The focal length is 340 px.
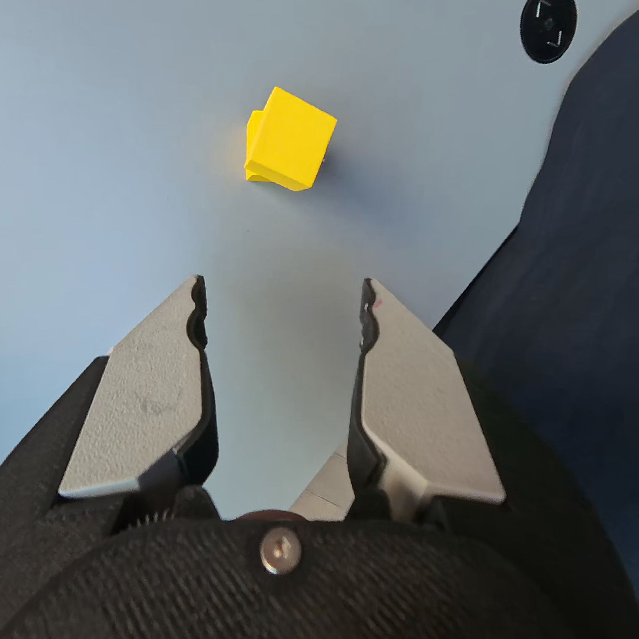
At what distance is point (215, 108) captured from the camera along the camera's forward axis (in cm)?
15.2

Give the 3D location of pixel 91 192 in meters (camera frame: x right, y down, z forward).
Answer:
(-0.106, -0.058, 0.145)

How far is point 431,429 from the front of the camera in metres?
0.076

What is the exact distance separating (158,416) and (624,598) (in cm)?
8.2

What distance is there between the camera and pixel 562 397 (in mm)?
170

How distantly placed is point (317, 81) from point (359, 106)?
2.4 centimetres

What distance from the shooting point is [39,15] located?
123 millimetres

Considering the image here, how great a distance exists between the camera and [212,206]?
0.163m

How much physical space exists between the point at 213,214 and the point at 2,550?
0.146 metres

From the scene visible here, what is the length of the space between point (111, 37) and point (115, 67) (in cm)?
1.1

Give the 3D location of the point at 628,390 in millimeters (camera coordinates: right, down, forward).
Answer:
(119, 27, 150)

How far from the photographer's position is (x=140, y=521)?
0.062m

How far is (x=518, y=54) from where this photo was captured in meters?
0.190

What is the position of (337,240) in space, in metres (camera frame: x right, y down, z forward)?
(0.008, -0.044, 0.188)

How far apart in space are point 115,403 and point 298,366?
0.134 meters

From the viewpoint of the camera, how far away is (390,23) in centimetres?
16.6

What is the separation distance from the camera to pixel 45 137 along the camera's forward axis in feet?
0.440

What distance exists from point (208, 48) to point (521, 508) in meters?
0.192
